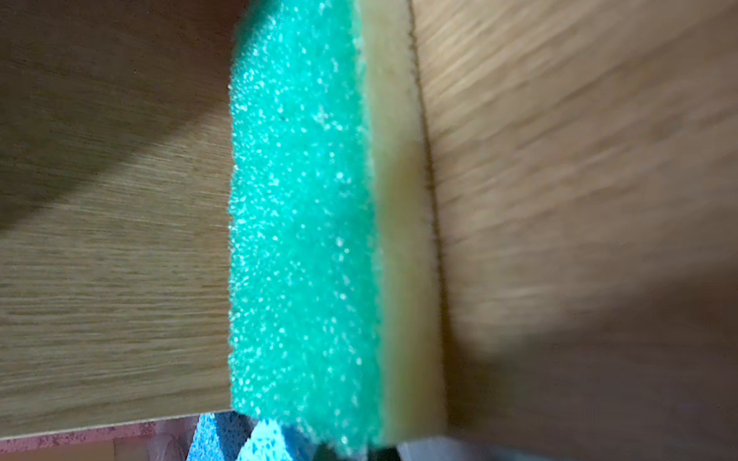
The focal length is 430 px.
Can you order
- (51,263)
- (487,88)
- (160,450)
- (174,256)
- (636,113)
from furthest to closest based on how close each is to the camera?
1. (160,450)
2. (174,256)
3. (51,263)
4. (487,88)
5. (636,113)

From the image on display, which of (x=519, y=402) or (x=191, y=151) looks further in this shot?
(x=191, y=151)

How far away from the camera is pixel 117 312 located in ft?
0.45

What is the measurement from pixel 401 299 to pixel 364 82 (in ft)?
0.13

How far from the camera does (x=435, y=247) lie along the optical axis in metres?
0.09

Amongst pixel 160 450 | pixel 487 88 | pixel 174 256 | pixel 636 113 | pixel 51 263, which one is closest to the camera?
pixel 636 113

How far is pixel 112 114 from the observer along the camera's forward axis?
0.486ft

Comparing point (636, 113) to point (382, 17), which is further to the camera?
point (382, 17)

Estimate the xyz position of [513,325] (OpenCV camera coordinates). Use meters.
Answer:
(0.023, 0.014, 0.070)

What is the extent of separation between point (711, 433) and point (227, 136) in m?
0.17

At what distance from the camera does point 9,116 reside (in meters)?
0.13

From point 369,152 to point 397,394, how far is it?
42mm

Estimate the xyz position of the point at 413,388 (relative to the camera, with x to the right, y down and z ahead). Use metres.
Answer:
(0.008, 0.026, 0.079)

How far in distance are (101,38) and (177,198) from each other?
0.204 feet

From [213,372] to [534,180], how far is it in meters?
0.13

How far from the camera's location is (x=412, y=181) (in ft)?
0.28

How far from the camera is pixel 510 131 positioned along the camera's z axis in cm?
7.2

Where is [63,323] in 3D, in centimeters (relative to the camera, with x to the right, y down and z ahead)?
(-9.5, 2.7, 12.9)

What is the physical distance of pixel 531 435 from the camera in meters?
0.07

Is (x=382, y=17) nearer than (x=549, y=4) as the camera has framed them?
No

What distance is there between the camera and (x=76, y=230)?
13.5 cm

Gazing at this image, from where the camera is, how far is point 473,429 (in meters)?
0.08
